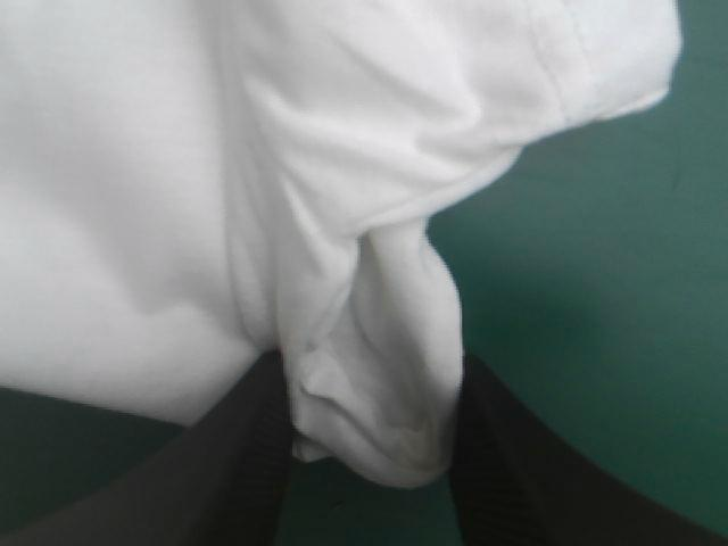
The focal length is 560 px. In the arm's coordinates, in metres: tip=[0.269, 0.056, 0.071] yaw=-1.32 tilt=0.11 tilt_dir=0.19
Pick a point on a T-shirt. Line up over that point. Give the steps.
T-shirt: at (172, 171)
Spot straight below the gripper: (368, 394)
Gap right in the image ~ -0.038 m
Gap up in the image ~ 0.049 m
Image right, in the arm's axes = (cos(yaw), sin(yaw)) = (cos(-1.32), sin(-1.32)) = (0.248, -0.969)
Image up, in the arm's axes = (-sin(yaw), cos(yaw)) = (0.969, 0.248)
Move = gap right * image right + gap up * image up = -0.038 * (0.248, -0.969) + 0.049 * (0.969, 0.248) = (0.038, 0.049) m
Target = tip + move = (0.269, 0.056) + (0.038, 0.049) = (0.307, 0.105) m
Length of the move = sqrt(0.038**2 + 0.049**2) = 0.062 m
Lined up already (within 0.02 m)? 0.062 >= 0.02, so no
